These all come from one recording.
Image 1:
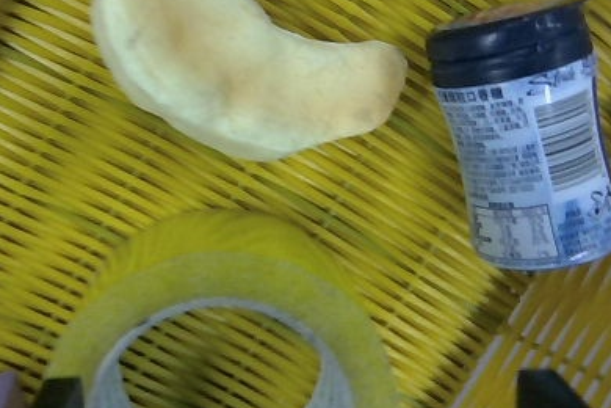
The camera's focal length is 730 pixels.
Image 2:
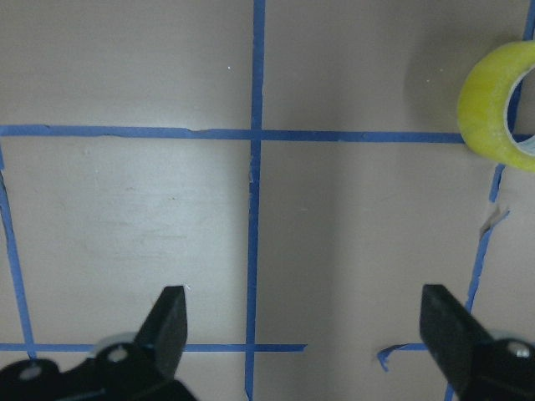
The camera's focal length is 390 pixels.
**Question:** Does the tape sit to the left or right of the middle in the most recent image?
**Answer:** Right

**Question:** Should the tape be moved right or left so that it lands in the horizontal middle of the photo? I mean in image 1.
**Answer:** Right

